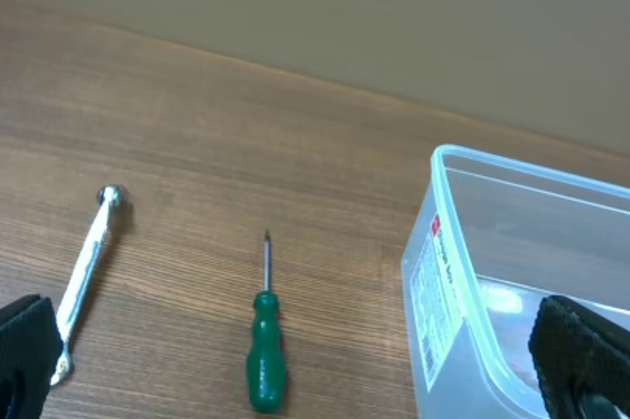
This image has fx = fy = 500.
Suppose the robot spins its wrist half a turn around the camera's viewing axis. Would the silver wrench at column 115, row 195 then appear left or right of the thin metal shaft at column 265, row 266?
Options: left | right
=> right
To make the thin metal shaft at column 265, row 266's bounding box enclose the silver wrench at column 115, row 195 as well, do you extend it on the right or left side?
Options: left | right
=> left
